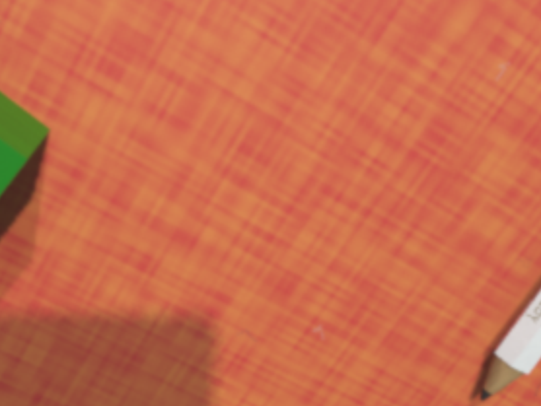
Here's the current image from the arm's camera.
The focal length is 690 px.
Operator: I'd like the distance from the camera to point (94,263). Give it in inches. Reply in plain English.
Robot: The distance from the camera to point (94,263) is 6 in.
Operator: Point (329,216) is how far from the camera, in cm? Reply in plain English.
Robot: Measured from the camera, point (329,216) is 15 cm away.
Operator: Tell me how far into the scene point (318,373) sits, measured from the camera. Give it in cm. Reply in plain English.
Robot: The distance between the lens and point (318,373) is 16 cm.
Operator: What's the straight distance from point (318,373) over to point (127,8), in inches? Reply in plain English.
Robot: The real-world distance between point (318,373) and point (127,8) is approximately 4 in.
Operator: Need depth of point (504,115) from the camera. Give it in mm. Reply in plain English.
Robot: The distance between the lens and point (504,115) is 147 mm.
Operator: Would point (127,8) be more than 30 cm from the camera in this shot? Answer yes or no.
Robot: No.
